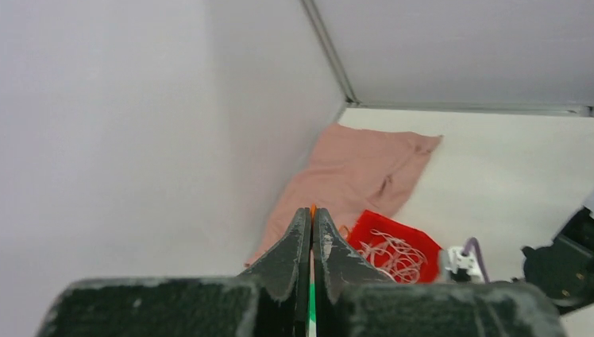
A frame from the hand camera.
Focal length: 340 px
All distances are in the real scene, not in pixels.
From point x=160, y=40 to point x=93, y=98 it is 0.168 m.
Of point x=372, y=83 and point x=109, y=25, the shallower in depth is point x=109, y=25.
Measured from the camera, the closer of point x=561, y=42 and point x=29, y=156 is point x=29, y=156.
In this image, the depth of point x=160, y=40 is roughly 0.672 m.
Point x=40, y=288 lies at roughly 0.575 m from the camera.
